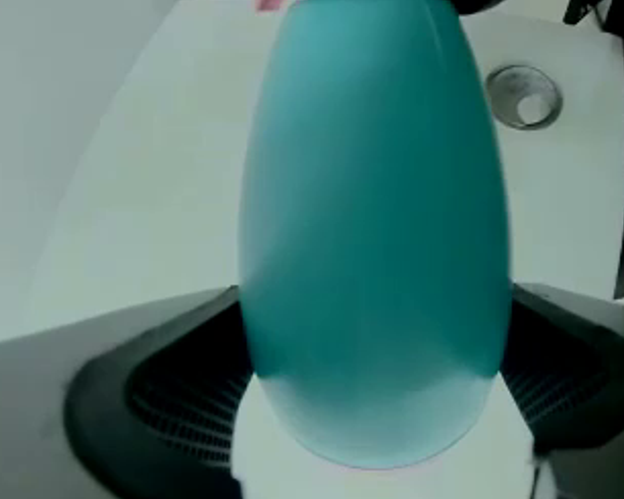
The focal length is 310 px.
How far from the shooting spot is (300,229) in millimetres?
63

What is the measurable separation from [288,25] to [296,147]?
2.6cm

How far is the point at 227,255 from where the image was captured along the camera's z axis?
0.923ft

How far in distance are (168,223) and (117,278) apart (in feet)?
0.323

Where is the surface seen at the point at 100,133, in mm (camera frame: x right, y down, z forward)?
(-312, -143, 396)

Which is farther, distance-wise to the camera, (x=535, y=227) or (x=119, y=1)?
(x=119, y=1)

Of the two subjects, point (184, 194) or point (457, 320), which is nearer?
point (457, 320)

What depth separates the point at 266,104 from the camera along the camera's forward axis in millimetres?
59

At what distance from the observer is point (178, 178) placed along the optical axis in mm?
316

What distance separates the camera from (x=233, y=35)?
1.026ft

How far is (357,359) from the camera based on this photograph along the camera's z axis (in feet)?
0.217

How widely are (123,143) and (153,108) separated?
0.062 meters

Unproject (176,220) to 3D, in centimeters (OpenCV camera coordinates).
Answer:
(-13.6, -2.3, 31.0)

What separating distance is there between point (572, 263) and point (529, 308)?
16.8 cm

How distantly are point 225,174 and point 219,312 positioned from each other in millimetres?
236

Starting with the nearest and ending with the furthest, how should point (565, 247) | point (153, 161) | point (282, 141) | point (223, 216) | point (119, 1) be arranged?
1. point (282, 141)
2. point (565, 247)
3. point (223, 216)
4. point (153, 161)
5. point (119, 1)

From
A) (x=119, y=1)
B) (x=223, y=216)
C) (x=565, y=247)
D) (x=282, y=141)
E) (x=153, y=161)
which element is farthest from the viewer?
(x=119, y=1)

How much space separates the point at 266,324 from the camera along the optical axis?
0.245 feet

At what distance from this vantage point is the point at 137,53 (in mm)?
907

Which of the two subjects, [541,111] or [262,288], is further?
[541,111]

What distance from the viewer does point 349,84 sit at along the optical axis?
0.049 meters

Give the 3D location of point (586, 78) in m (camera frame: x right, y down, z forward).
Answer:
(0.225, -0.125, 0.161)

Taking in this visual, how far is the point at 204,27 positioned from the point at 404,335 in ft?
1.457
